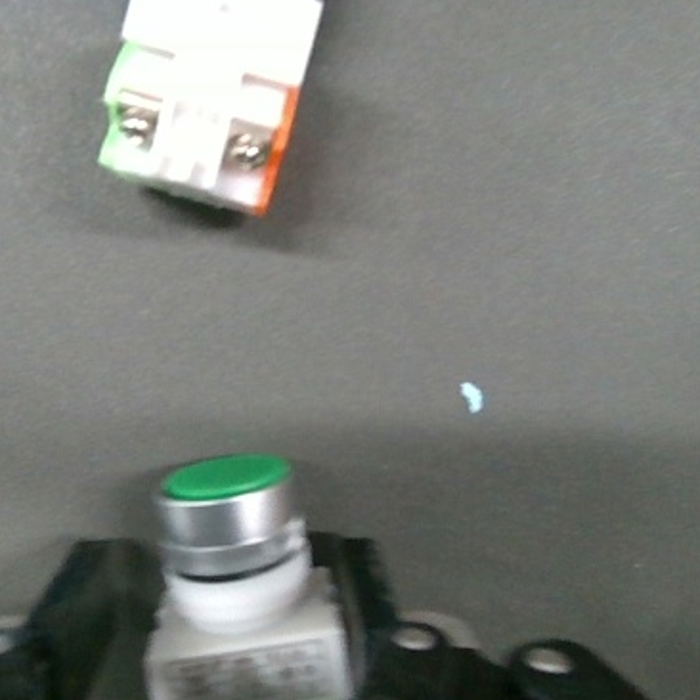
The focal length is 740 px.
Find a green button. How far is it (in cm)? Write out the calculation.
Position in the image: (222, 477)
Endpoints: (163, 490), (289, 464)
Apparent span = sqrt((289 - 163)**2 + (490 - 464)**2) = 129 px
Real span ~ 2.5 cm
Distance from the camera = focal length * real span / apparent span = 740 * 2.5 / 129 = 14.3 cm
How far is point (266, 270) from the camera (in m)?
0.16
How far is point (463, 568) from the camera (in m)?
0.17
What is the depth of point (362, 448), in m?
0.16
